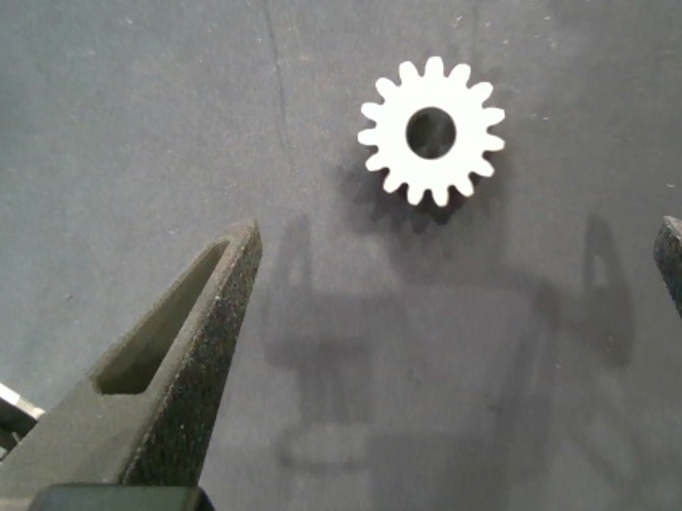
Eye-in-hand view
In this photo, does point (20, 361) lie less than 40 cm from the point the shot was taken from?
Yes
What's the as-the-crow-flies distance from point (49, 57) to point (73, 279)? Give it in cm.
7.8 cm
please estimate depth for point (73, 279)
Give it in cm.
20.7 cm
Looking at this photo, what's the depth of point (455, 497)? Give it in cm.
19.3 cm
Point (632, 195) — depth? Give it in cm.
16.1 cm
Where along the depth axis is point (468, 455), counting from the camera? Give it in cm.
18.9 cm
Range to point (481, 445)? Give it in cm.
18.7 cm
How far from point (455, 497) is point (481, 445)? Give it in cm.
2.4 cm
